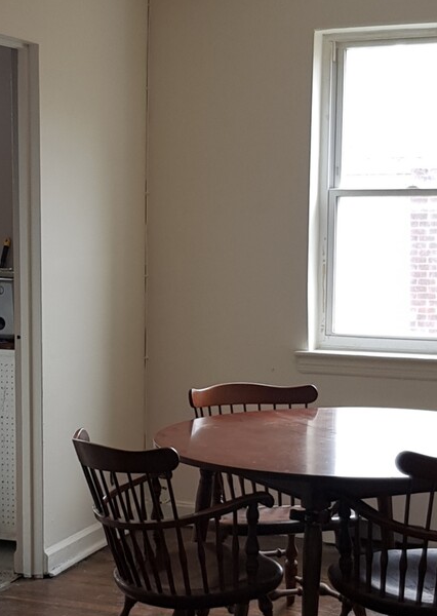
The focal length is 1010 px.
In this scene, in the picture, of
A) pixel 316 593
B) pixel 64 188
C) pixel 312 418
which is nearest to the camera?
pixel 316 593

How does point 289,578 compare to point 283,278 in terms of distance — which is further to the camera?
point 283,278

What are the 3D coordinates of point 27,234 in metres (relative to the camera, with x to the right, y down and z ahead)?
(-0.82, -0.31, 4.30)

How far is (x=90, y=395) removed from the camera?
15.5 ft

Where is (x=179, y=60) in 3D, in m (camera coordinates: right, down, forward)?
(-0.20, -1.23, 5.05)

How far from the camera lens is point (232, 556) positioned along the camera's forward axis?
3120 millimetres

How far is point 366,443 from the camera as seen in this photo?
3.31m

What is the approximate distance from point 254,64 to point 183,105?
0.42 m

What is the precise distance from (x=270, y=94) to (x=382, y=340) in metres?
1.30

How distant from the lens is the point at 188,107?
506 cm

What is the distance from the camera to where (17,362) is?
4.34m

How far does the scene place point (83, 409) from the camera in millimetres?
4689

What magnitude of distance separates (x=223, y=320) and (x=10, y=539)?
1.48 meters

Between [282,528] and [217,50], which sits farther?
[217,50]

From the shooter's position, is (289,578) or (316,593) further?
(289,578)

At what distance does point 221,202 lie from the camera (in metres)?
5.03

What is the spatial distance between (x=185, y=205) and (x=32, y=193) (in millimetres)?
1022

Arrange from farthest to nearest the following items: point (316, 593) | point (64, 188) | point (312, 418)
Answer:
1. point (64, 188)
2. point (312, 418)
3. point (316, 593)

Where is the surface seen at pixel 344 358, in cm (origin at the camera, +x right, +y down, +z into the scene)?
(60, 24, 484)

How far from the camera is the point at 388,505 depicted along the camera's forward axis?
3.70 meters

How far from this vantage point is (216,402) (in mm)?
4000

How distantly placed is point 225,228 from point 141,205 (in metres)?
0.46

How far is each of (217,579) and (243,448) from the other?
432 mm
